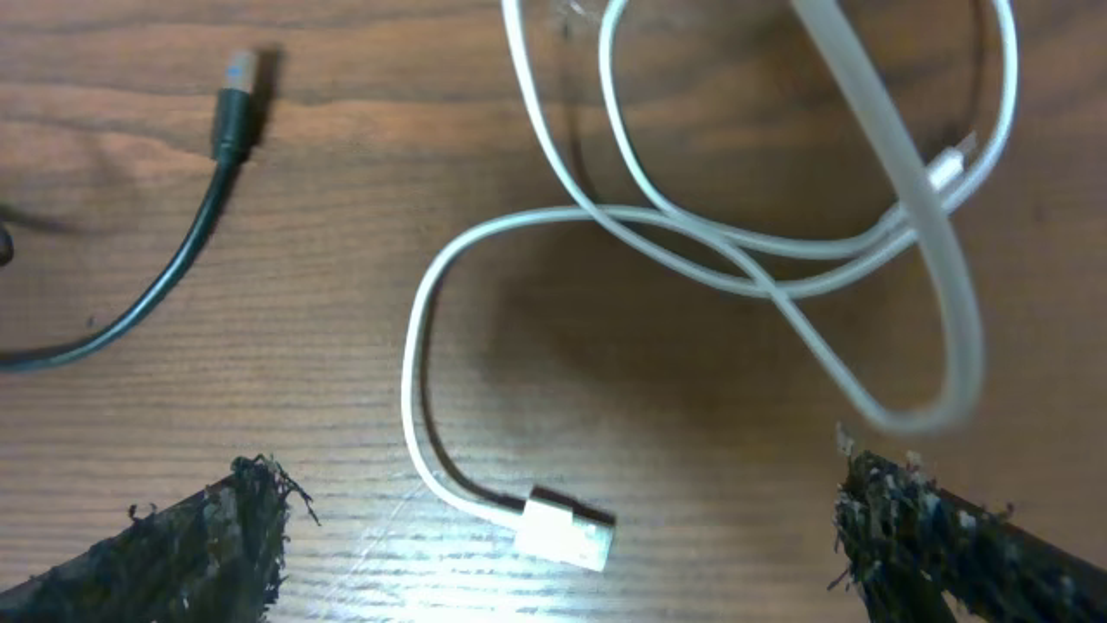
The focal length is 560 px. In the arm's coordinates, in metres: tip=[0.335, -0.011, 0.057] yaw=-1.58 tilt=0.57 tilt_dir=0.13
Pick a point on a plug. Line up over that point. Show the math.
Plug: pixel (566, 530)
Spot straight below the gripper: (569, 462)
Offset right in the picture ≈ 0.000 m
Offset up in the picture ≈ -0.019 m
Picture right, in the arm's axes = (cos(yaw), sin(yaw)) = (cos(-1.58), sin(-1.58)) = (-0.009, -1.000)
Picture up, in the arm's axes = (-sin(yaw), cos(yaw)) = (1.000, -0.009)
Move = offset right × picture right + offset up × picture up = 0.000 × (-0.009, -1.000) + (-0.019) × (1.000, -0.009) = (-0.019, 0.000) m
Goal = tip + move = (0.335, -0.011) + (-0.019, 0.000) = (0.316, -0.011) m
Distance to move = √((-0.019)² + 0.000²) = 0.019 m
Already lined up (within 0.02 m)? 0.019 < 0.02, so yes
